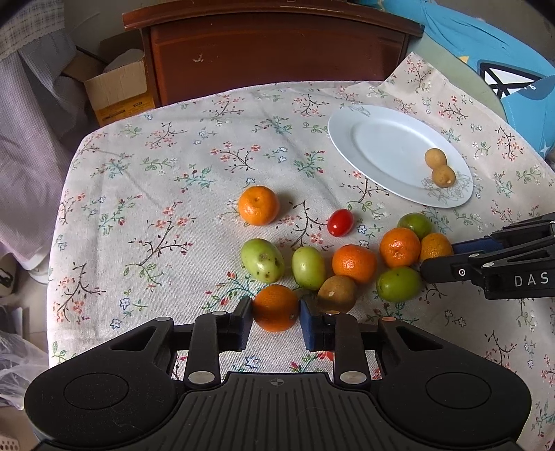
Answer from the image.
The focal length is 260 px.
### Tell me how far into the scene the mandarin at column 276, row 307 sits, measured from the camera. A rough figure will do.
14 cm

### Please verify whether the lens is less than 70 cm from the point at column 159, row 90. Write 1 for yes and 0 for no.
1

### For this image, determine the depth of the point at column 319, row 282. A rough figure will do.
17 cm

### Of the two, the point at column 131, row 349 and the point at column 178, row 275, which is closest to the camera?
the point at column 131, row 349

### camera to the point at column 463, row 341 distance pls
A rough figure will do.
16 cm

### Which is the more faraway one, the point at column 178, row 93 or the point at column 464, row 229?
the point at column 178, row 93

